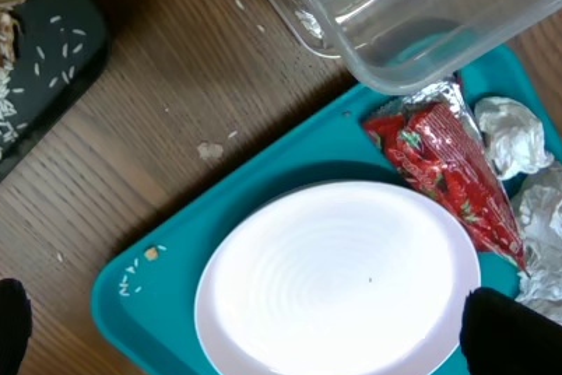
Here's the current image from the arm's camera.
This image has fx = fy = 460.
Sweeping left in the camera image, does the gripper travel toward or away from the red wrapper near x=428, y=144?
away from

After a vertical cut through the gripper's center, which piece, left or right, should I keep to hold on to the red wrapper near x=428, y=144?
right

